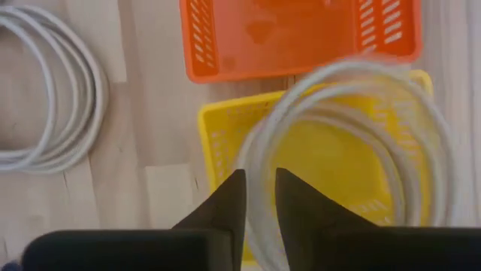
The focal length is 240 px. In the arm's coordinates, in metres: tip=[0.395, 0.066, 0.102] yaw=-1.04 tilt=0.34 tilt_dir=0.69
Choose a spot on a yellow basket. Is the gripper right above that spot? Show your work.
Yellow basket: at (225, 143)
Spot straight below the gripper: (261, 176)
Offset right in the picture ~ -0.026 m
Offset up in the picture ~ 0.011 m
Picture right, in the arm's axes = (cos(yaw), sin(yaw)) = (cos(-1.04), sin(-1.04)) = (0.506, -0.862)
Picture up, in the arm's axes = (-sin(yaw), cos(yaw)) = (0.862, 0.506)
Move = offset right * picture right + offset up * picture up = -0.026 * (0.506, -0.862) + 0.011 * (0.862, 0.506) = (-0.004, 0.028) m
New position = tip + move = (0.395, 0.066) + (-0.004, 0.028) = (0.391, 0.094) m
Length of the move = sqrt((-0.004)**2 + 0.028**2) = 0.028 m
Lined up (within 0.02 m)? 0.028 >= 0.02, so no
